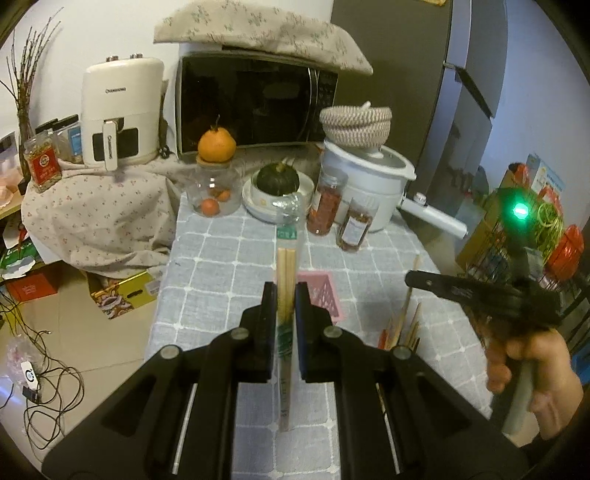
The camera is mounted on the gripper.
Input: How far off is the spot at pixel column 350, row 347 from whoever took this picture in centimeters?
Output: ~6.9 centimeters
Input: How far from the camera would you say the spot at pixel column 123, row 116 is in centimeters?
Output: ~38.1 centimeters
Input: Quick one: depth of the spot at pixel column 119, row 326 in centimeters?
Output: ~52.5 centimeters
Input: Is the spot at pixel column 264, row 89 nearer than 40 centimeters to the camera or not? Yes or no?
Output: no
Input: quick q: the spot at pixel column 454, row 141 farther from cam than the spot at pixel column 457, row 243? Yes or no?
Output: no
